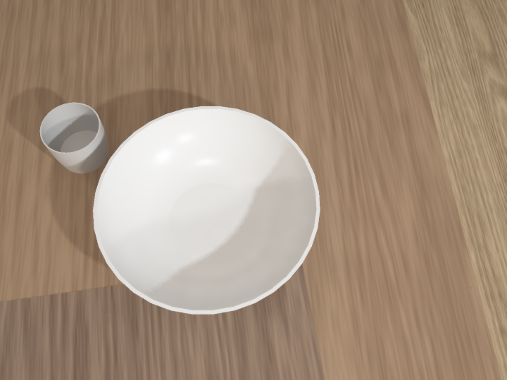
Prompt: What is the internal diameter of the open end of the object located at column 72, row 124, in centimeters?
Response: about 5 cm

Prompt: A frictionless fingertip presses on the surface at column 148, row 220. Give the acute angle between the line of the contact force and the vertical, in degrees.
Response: about 29°

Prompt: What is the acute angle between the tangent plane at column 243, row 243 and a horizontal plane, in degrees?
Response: about 2°

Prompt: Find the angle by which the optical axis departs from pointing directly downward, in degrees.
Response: about 25°

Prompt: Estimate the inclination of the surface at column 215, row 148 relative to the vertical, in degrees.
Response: about 52°

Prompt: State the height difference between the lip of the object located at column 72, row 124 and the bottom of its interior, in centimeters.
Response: about 4 cm

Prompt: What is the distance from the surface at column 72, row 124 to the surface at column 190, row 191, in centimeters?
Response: about 14 cm

